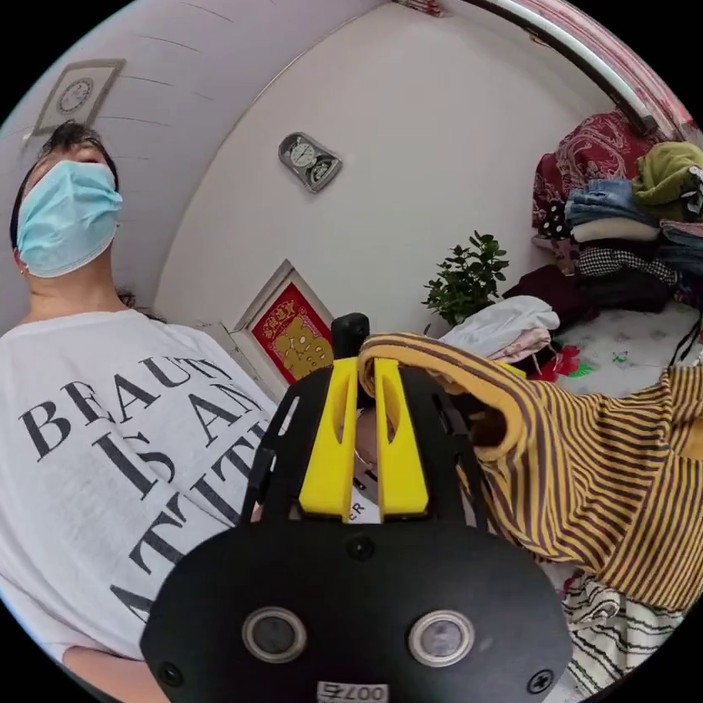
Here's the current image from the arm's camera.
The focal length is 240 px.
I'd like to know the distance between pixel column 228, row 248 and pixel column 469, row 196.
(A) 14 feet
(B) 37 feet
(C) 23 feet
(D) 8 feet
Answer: (D) 8 feet
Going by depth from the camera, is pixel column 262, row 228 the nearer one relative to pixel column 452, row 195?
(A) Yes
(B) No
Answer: (B) No
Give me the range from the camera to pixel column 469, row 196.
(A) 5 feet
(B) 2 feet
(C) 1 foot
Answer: (A) 5 feet
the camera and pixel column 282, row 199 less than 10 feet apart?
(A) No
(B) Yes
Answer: (B) Yes
